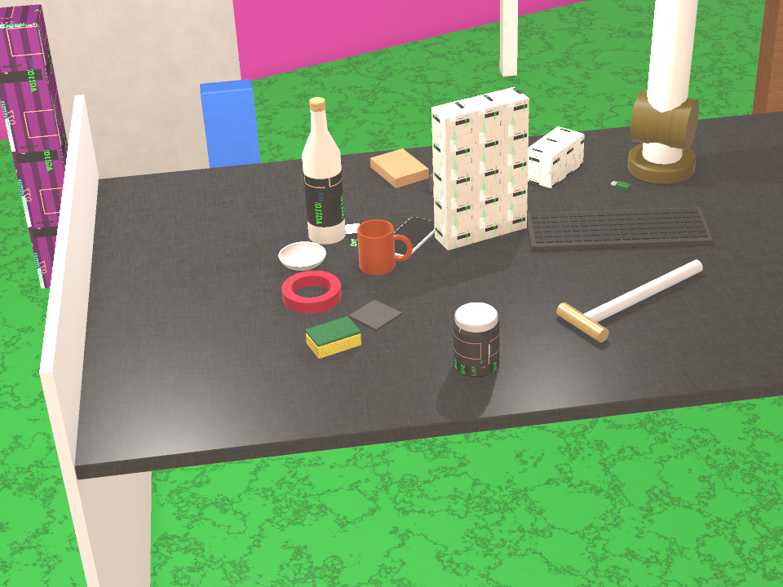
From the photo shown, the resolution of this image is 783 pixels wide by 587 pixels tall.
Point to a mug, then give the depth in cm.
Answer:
(379, 247), 262.6 cm

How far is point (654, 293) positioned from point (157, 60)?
7.027 ft

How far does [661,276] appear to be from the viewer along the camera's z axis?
101.29 inches

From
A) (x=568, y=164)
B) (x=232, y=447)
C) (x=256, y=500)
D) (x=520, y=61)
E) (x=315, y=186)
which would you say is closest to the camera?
(x=232, y=447)

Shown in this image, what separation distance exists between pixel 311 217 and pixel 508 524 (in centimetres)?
101.3

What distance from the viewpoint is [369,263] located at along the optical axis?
265.0 centimetres

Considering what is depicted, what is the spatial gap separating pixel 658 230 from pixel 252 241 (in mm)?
818

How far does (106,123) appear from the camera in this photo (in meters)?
4.26

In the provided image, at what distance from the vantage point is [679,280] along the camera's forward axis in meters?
2.58

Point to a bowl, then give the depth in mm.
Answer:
(302,255), 2723 mm

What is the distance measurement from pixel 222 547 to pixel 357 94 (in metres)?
2.52

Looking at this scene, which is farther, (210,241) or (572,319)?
(210,241)

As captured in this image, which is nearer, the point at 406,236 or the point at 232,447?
the point at 232,447

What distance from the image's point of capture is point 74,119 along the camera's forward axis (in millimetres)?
2833

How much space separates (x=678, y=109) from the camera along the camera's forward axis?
2846 mm

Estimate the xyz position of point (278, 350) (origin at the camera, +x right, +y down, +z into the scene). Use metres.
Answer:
(-0.204, 0.102, 2.465)

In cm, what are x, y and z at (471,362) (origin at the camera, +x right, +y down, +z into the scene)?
(13.8, 11.9, 235.2)

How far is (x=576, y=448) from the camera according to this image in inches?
139.13

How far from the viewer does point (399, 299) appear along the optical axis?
258.6 cm
